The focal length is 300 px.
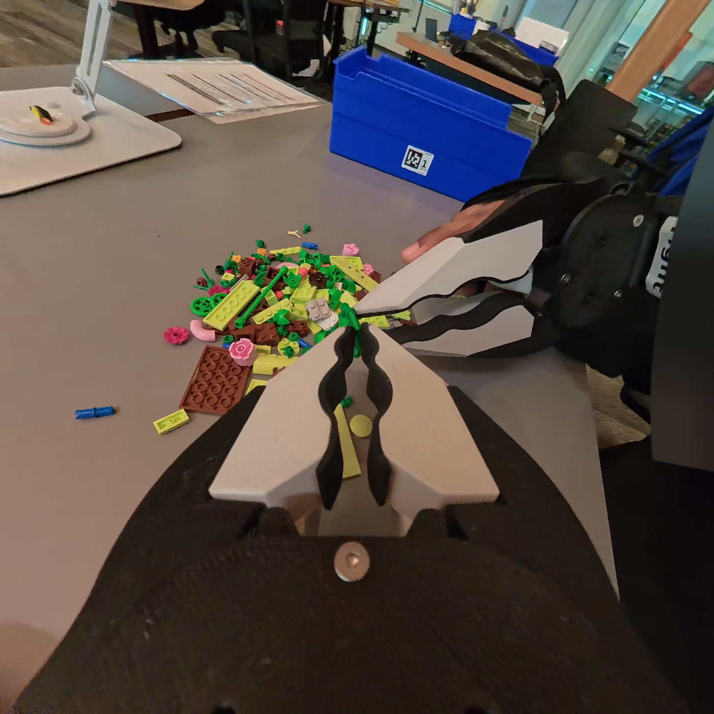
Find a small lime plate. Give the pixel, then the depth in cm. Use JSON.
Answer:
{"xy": [171, 421], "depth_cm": 17.1}

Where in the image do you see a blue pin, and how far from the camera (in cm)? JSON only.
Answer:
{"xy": [95, 412], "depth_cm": 16.2}

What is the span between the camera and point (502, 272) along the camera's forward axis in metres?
0.153

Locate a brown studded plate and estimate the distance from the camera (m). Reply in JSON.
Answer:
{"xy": [216, 380], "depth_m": 0.193}

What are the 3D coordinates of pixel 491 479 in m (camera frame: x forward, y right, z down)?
(0.068, 0.030, 0.028)

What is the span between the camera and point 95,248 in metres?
0.236

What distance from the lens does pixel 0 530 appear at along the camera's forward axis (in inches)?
5.12

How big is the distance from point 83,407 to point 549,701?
21.9cm

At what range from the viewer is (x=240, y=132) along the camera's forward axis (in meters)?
0.427

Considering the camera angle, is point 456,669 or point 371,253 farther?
point 371,253

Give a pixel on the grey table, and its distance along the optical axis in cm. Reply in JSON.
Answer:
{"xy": [115, 270], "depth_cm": 22.8}

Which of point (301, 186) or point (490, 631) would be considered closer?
point (490, 631)

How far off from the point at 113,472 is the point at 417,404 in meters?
0.163

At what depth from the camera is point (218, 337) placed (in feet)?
0.711

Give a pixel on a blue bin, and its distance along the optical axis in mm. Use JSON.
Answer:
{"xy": [425, 115], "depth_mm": 401}

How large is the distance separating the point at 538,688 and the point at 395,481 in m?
0.036

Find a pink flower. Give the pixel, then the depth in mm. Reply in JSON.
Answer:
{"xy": [175, 335], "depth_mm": 205}

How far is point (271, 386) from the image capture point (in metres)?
0.095

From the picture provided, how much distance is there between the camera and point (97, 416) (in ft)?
0.537

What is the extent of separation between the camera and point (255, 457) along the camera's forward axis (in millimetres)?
72

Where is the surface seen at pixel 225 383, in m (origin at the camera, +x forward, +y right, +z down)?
(0.194, -0.085, 0.017)

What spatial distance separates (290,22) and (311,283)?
2.212 m

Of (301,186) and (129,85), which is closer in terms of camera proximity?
(301,186)
